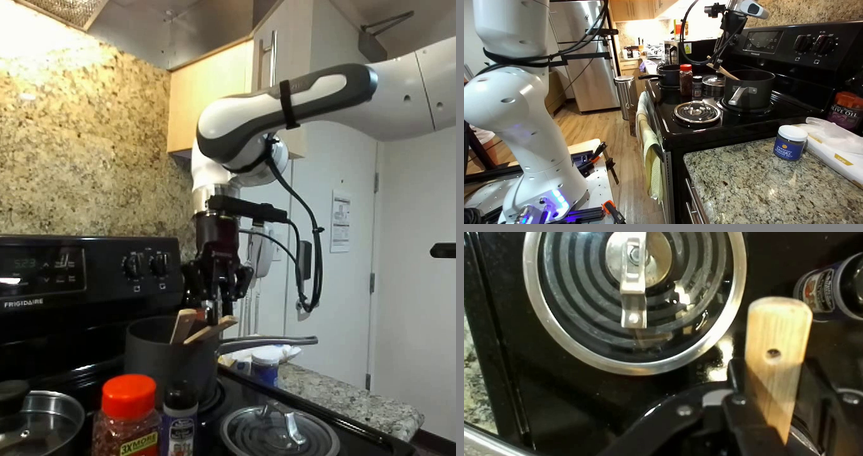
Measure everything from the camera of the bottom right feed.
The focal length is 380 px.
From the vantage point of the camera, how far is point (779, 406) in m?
0.161

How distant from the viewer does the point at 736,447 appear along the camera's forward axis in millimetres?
96

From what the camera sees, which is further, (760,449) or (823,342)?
(823,342)

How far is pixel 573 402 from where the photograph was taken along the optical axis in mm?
340

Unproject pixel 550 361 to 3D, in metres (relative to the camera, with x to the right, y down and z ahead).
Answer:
(-0.094, 0.015, 0.337)

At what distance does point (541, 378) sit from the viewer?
0.337 meters

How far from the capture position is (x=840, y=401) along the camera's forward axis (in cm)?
12.5

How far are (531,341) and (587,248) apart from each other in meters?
0.091

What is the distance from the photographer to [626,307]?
306 mm

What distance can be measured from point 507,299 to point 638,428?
25.8cm

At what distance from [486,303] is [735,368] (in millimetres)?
247

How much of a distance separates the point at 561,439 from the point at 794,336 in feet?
0.833

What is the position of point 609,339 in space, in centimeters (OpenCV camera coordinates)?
(-4.4, -0.3, 32.5)

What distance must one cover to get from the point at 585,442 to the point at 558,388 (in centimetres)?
5.2

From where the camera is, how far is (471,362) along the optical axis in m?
0.388

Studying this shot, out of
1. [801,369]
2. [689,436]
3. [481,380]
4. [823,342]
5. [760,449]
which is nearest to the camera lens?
[760,449]

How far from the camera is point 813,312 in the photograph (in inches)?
11.91

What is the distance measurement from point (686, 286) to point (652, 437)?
231 mm

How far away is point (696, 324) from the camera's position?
326 mm

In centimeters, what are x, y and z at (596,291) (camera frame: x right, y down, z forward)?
(-5.5, -4.3, 32.5)

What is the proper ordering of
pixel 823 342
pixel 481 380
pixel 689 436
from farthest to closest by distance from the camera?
pixel 481 380
pixel 823 342
pixel 689 436

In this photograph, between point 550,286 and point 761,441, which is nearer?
point 761,441

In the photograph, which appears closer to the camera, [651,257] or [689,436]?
[689,436]
